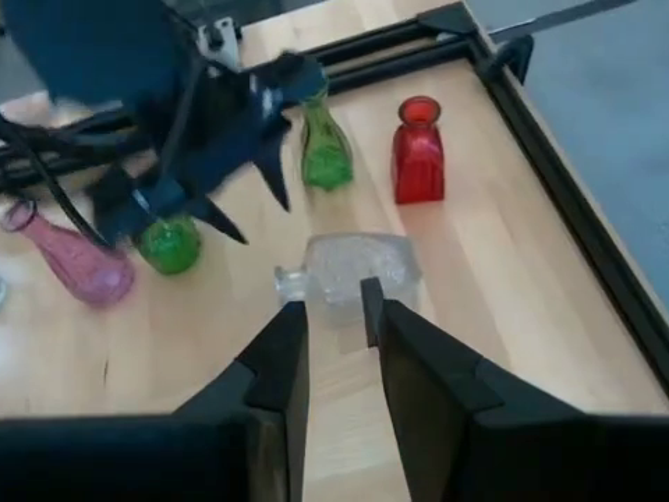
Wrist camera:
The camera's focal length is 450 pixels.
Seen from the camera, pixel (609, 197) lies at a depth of 141.9 cm.
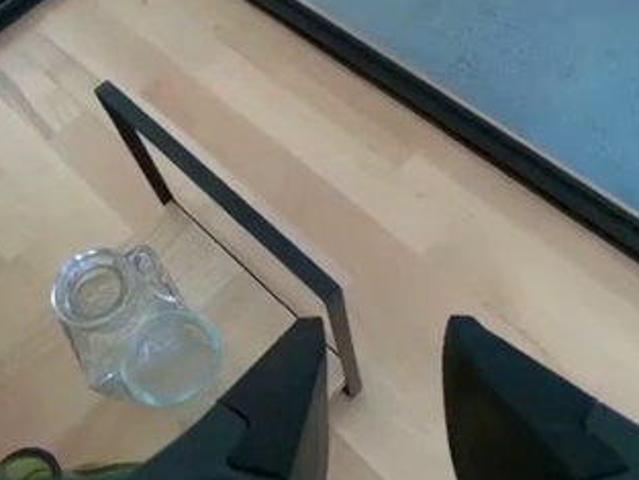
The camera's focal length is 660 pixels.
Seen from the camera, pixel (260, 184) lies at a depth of 56.3 cm.
